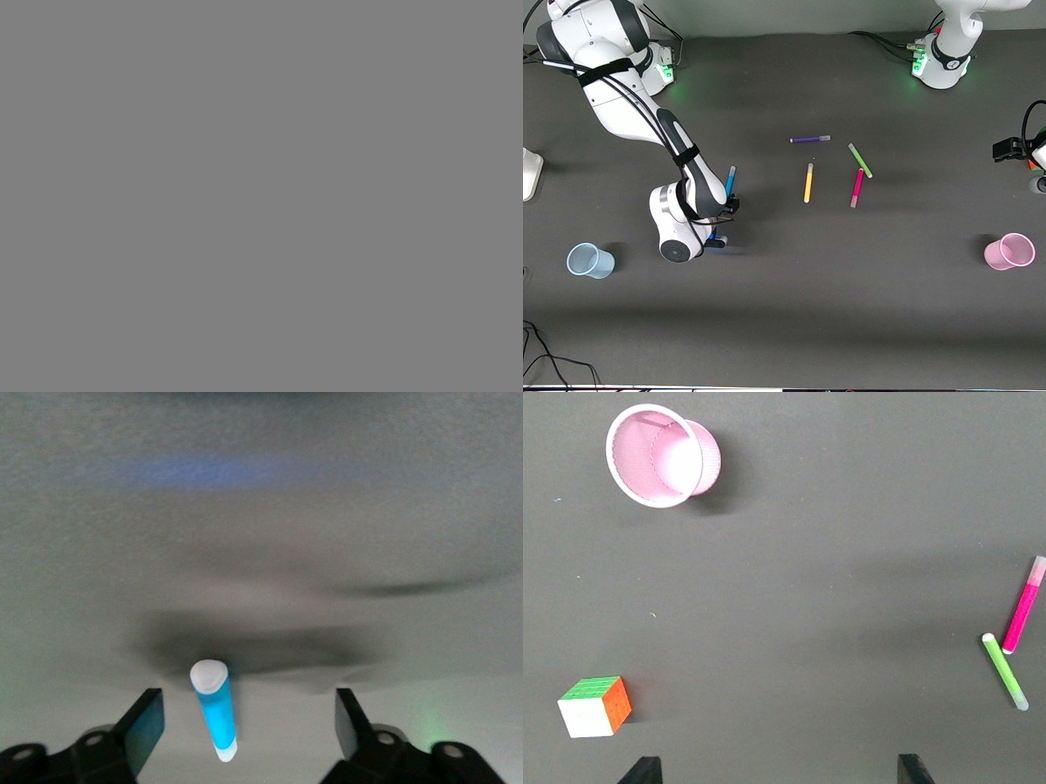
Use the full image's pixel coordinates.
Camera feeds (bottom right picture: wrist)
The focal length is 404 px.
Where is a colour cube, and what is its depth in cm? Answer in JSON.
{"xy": [596, 706], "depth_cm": 53.3}
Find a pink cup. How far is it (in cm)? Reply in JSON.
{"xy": [663, 454], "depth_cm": 46.1}
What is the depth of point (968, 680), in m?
0.56
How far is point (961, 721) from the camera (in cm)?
58.8
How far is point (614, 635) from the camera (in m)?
0.55
